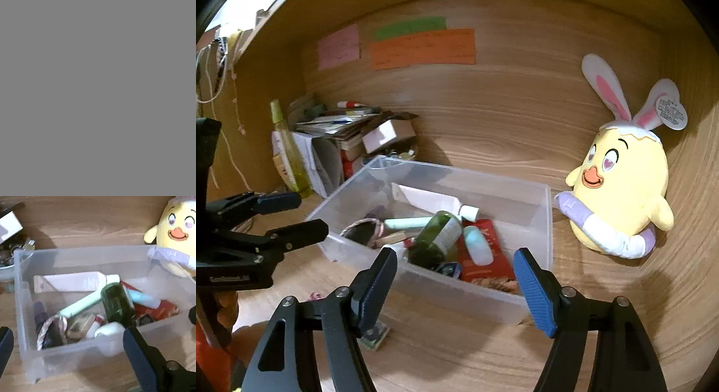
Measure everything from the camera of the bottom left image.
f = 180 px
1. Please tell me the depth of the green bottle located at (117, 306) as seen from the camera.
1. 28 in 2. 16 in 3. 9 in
3.
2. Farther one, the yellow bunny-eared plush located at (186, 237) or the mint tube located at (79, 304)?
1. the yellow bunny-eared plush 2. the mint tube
1.
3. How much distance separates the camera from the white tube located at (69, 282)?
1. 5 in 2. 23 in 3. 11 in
3.
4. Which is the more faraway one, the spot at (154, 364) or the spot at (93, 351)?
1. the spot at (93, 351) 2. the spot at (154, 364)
1.
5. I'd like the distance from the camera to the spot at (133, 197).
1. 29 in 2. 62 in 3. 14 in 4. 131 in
3.
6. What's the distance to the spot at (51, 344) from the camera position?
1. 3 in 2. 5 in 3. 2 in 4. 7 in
4.
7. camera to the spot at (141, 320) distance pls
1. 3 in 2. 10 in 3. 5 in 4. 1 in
2.
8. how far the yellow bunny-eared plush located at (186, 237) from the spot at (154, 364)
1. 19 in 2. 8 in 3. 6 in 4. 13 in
4.
